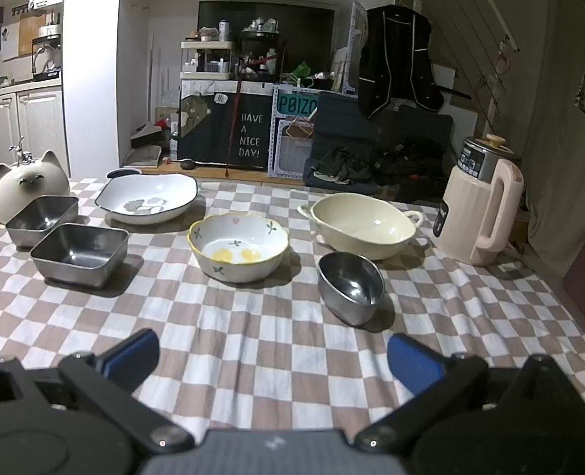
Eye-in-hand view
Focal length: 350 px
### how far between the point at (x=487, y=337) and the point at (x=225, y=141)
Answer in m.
2.11 m

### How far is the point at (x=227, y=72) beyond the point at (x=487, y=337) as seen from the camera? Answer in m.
1.67 m

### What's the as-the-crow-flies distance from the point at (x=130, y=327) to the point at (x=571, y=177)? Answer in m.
2.95 m

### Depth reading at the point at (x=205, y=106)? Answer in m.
2.15 m

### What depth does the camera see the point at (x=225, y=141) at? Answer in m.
2.25 m

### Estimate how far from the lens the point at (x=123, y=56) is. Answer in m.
1.95 m

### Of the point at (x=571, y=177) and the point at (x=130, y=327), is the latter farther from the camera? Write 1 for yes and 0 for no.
0

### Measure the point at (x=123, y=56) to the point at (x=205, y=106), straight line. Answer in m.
0.69 m

